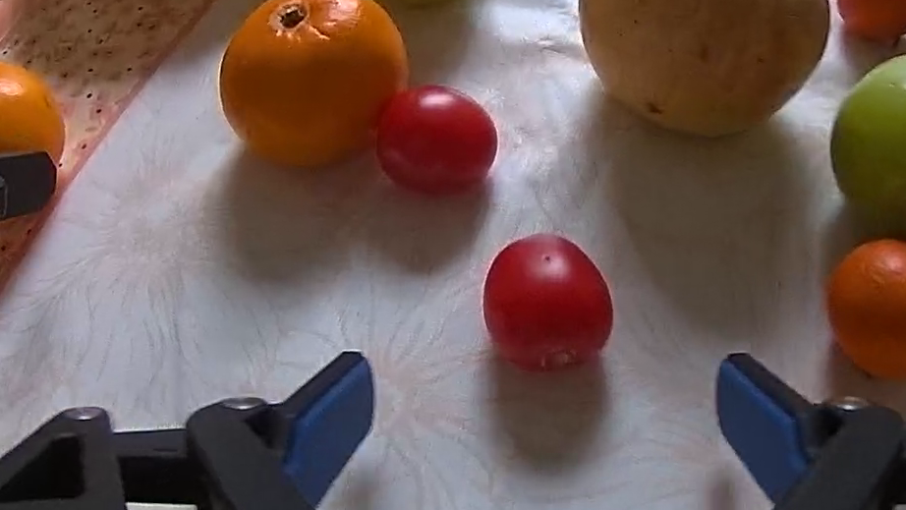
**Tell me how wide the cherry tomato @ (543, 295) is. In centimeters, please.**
2.9 cm

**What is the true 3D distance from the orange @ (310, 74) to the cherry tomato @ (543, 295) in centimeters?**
9.0 cm

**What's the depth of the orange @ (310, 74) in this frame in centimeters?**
19.4 cm

